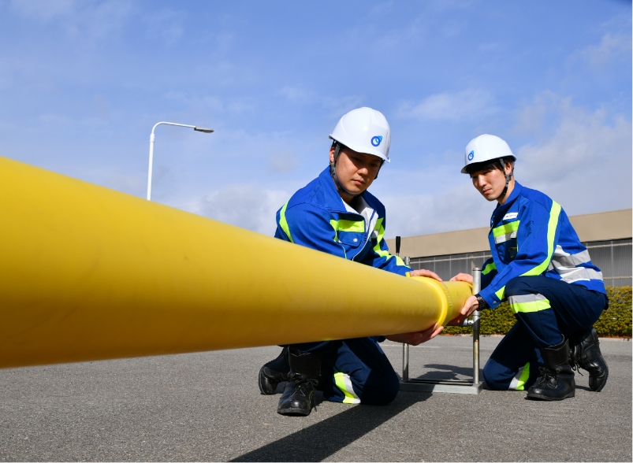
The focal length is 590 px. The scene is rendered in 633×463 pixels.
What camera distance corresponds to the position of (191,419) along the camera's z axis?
8.66 ft

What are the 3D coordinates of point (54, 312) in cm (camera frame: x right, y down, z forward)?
(-36, 11, 80)

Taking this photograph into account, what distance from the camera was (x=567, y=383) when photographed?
3.63 metres

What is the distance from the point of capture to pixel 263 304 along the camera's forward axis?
1.18 meters

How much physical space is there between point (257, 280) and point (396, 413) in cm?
212

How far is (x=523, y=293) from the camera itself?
11.8 ft

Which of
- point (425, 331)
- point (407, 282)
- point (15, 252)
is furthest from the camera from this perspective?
point (425, 331)

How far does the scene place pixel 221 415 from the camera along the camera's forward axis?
2.78 metres

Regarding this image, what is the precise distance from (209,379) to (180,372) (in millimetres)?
427

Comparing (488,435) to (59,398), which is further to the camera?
(59,398)

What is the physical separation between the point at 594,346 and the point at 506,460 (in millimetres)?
2386

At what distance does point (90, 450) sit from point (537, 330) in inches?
105

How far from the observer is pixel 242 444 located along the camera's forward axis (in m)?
2.21

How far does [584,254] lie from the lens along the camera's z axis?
4156 mm

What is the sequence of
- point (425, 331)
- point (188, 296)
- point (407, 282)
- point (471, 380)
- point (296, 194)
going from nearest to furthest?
point (188, 296) < point (407, 282) < point (425, 331) < point (296, 194) < point (471, 380)

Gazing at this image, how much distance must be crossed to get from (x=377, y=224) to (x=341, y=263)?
7.93 ft

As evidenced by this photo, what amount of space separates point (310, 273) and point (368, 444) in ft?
4.03

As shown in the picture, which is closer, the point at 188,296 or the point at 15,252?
the point at 15,252

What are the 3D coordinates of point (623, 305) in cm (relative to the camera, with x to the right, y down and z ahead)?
(665, 159, 1273)

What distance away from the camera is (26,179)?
0.79m

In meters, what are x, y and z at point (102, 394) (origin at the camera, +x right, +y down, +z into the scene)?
(-1.20, 0.92, 3.29)

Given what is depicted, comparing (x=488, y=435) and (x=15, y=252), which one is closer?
(x=15, y=252)

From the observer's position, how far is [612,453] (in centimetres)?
221
